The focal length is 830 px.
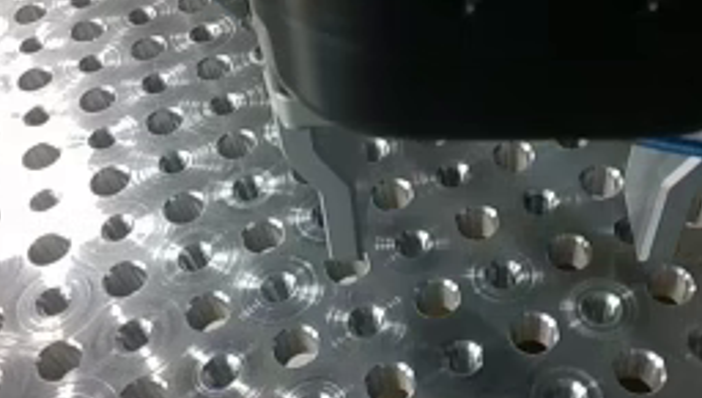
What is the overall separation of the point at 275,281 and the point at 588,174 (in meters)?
0.070

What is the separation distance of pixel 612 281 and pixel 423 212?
0.041 metres

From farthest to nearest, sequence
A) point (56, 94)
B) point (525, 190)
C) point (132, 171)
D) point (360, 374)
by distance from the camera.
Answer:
point (56, 94) → point (132, 171) → point (525, 190) → point (360, 374)

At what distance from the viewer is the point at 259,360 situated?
158mm

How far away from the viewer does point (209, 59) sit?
0.710ft

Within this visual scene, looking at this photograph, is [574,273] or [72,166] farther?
[72,166]

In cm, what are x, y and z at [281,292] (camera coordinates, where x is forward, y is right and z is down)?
(16.9, -1.4, 1.9)

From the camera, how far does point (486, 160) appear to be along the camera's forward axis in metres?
0.181

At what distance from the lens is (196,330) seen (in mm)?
165

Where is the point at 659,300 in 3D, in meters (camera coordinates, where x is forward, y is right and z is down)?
(0.160, 0.061, 0.020)

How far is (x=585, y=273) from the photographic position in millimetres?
159

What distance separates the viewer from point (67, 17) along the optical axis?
23.5 cm

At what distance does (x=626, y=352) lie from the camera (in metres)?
0.147

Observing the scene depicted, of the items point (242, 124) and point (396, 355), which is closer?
point (396, 355)

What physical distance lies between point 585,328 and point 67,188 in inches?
4.64

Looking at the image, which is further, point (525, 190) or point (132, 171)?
point (132, 171)

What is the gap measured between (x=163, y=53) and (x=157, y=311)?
0.079 m

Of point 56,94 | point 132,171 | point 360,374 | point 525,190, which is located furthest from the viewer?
point 56,94

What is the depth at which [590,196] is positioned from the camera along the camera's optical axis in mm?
170

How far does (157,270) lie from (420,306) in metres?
0.055

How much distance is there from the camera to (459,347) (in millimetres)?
154

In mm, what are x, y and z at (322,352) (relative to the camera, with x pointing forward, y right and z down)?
(157, -5, 29)

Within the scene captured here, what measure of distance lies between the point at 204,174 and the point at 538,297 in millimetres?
80
